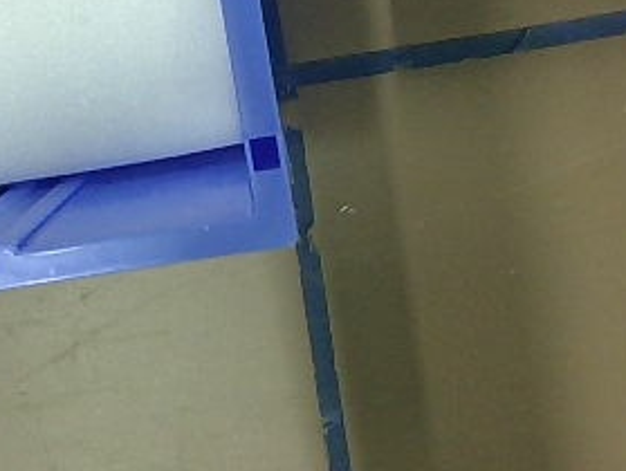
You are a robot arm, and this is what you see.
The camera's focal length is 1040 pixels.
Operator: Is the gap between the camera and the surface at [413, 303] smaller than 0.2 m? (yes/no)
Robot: No
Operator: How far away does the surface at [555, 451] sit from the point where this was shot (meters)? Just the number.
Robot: 0.48
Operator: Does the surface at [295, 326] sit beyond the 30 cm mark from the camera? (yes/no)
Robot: Yes
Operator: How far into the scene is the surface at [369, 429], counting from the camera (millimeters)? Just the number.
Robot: 479
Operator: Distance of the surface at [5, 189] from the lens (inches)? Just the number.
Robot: 16
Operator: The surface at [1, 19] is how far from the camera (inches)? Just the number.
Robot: 16
